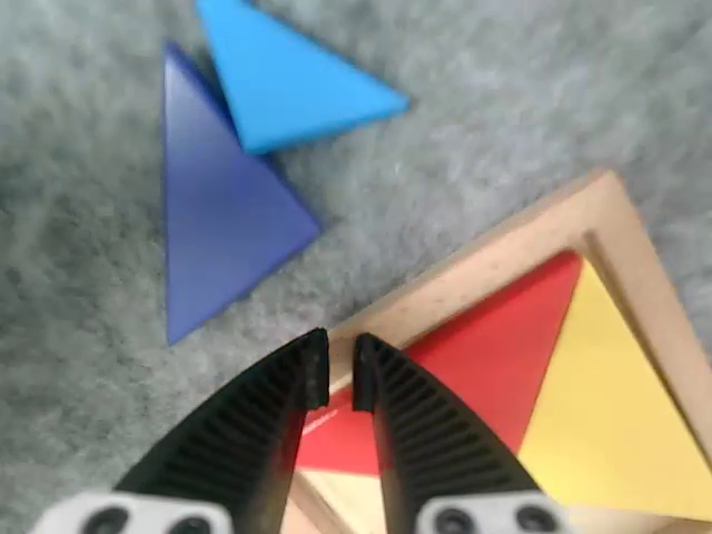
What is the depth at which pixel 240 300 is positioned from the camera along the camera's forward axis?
0.462ft

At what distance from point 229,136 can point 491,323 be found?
0.257 ft

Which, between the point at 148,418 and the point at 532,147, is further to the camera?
the point at 148,418

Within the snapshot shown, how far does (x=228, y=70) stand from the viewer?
0.12 metres

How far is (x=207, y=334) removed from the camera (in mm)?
144

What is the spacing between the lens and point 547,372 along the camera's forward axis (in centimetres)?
13.4

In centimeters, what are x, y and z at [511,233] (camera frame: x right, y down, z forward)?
(4.0, -0.7, 12.7)

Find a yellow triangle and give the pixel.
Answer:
(601, 402)

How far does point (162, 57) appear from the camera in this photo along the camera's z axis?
12.4 centimetres

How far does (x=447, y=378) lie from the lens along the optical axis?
0.13 m

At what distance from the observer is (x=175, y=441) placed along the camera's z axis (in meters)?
0.09

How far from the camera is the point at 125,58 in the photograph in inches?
4.89

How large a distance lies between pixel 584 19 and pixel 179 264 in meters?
0.11

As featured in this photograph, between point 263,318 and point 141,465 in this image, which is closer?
point 141,465

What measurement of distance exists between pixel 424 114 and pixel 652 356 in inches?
3.46

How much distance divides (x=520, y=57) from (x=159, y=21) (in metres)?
0.09

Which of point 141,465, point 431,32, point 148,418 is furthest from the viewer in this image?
point 148,418

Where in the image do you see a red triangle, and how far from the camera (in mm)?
(478, 379), 131 mm

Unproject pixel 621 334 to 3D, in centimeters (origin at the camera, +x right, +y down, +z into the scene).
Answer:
(6.9, 1.9, 12.9)
